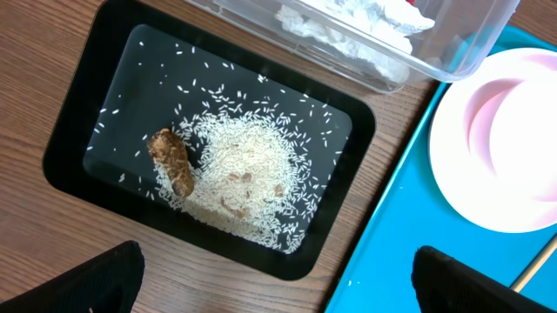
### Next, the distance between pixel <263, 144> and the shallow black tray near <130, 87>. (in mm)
146

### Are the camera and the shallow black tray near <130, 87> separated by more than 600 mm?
Nope

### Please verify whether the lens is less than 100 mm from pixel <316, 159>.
Nope

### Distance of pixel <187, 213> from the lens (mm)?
298

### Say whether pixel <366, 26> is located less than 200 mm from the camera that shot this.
Nope

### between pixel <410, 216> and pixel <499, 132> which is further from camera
pixel <410, 216>

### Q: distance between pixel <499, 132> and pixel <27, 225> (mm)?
489

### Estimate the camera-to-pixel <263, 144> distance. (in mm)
293

